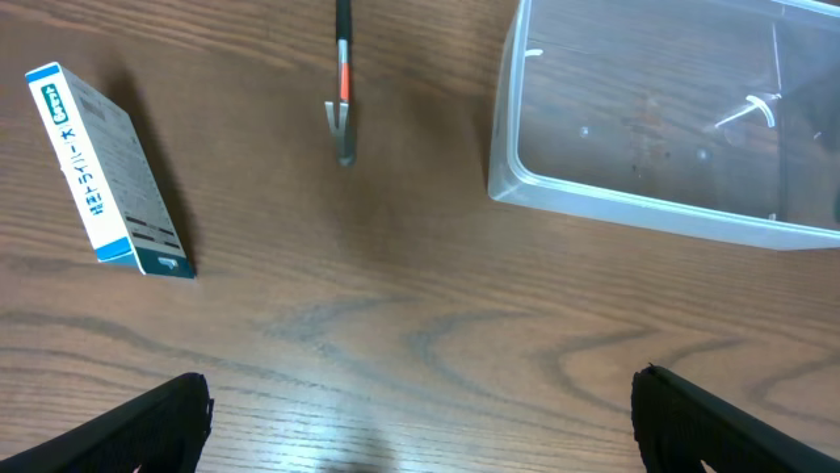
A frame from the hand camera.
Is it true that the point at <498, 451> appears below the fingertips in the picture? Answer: Yes.
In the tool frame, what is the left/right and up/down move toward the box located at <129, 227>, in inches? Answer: 7.2 inches to the left; 1.5 inches down.
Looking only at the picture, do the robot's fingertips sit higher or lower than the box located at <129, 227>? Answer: Lower.
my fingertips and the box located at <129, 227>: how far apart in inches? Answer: 9.8 inches.
